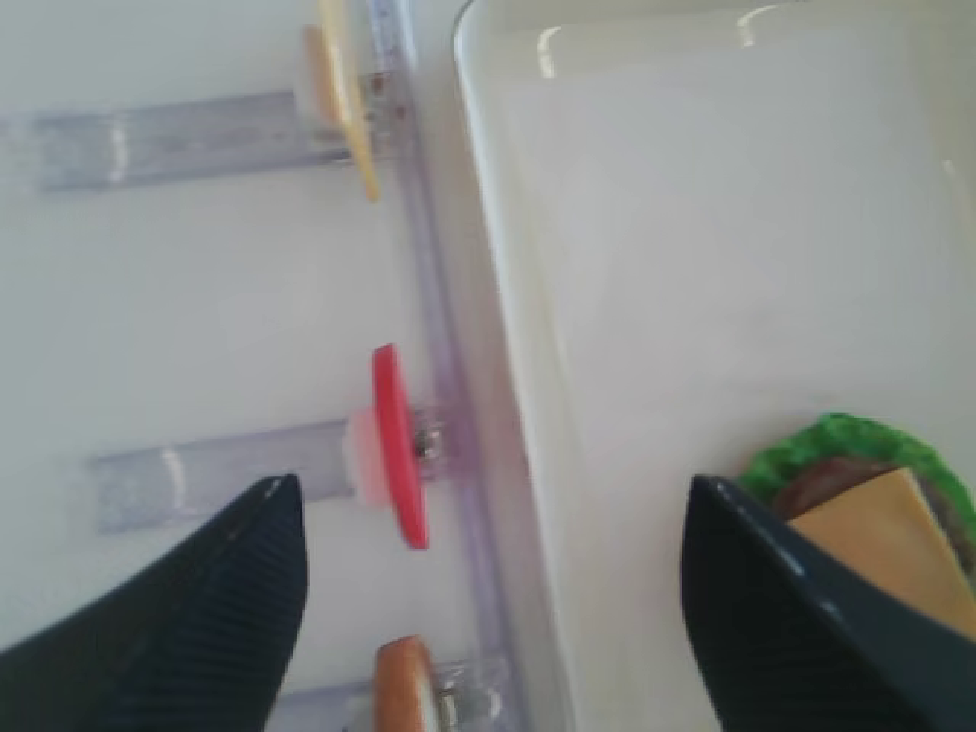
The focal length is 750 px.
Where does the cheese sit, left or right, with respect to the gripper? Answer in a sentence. Relative to the gripper, the cheese is on the right.
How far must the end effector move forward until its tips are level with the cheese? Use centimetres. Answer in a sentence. The forward offset of the cheese from the gripper's fingertips along the gripper's pointing direction is 14.5 centimeters.
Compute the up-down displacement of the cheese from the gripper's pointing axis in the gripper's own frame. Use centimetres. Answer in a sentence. The TCP, moving up or down in the tool frame to center on the cheese, needs to go 10.9 centimeters down.
